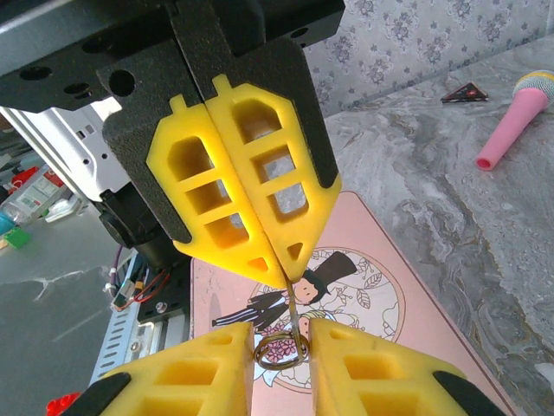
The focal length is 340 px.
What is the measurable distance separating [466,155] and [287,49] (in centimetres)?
44.5

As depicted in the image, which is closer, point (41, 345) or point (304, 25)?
point (304, 25)

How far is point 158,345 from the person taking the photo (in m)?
0.382

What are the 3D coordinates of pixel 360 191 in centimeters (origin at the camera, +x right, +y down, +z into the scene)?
(11.3, -2.4, 46.3)

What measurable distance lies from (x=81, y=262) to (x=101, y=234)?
6.4cm

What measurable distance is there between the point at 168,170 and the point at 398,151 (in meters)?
0.471

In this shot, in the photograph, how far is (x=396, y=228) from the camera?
1.288 feet

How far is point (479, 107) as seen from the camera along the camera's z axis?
1.693 feet

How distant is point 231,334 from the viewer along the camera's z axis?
8.2cm

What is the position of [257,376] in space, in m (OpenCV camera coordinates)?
(-0.014, 0.111, 0.223)

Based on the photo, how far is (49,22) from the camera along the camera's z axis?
7.2 centimetres

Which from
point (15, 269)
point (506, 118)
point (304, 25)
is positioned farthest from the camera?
point (15, 269)

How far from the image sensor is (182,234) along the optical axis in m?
0.094

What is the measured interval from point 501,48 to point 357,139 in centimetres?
39.1

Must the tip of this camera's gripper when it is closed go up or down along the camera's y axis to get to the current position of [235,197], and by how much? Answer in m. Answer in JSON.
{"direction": "up", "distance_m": 0.038}

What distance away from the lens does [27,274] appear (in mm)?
601

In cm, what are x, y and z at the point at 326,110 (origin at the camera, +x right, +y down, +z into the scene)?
(10.2, -20.5, 70.8)

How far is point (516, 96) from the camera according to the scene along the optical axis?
44.3cm

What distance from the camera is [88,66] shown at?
0.084 metres

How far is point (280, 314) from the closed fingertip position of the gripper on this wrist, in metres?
0.167

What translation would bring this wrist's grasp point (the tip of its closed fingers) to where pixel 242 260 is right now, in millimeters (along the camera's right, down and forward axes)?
(-12, -20, 7)

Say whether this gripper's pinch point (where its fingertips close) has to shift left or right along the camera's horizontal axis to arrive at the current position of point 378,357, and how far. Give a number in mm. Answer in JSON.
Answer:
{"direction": "right", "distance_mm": 20}

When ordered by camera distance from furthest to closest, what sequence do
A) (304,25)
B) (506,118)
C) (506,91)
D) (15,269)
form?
1. (15,269)
2. (506,91)
3. (506,118)
4. (304,25)

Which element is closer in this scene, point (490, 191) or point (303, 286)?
point (303, 286)

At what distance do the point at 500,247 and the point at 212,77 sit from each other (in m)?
0.349

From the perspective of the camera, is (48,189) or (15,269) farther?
(48,189)

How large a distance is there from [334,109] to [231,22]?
2.199ft
